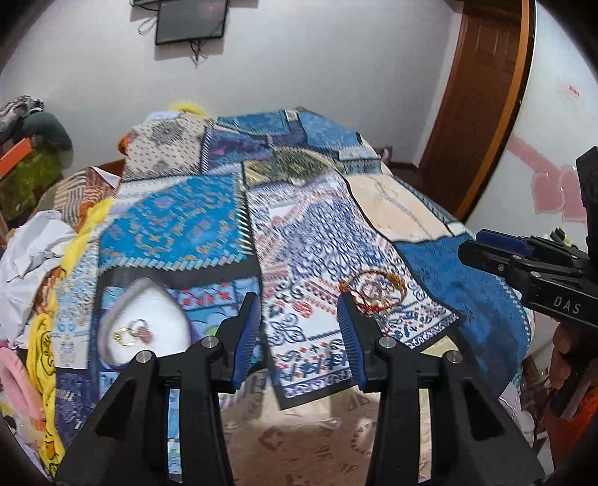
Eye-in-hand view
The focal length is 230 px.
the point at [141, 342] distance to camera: 15.3 cm
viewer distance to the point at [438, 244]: 29.8 cm
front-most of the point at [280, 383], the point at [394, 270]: The point at [280, 383]
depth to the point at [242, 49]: 97.0 cm
